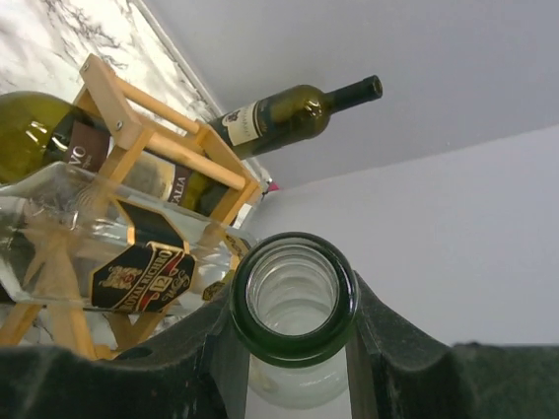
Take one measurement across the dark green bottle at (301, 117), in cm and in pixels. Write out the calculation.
True size ≈ 6.9 cm
Edge pixels: (290, 89), (309, 138)
Apparent size = √((309 − 290)² + (138 − 89)²) = 53 px
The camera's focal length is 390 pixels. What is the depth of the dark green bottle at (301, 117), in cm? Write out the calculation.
Depth = focal length × true size ÷ apparent size = 390 × 6.9 ÷ 53 = 50.8 cm
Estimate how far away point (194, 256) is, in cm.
25.9
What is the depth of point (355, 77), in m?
0.563
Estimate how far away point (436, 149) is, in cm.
61.2
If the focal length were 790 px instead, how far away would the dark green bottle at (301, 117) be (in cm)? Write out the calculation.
Depth = focal length × true size ÷ apparent size = 790 × 6.9 ÷ 53 = 102.8 cm
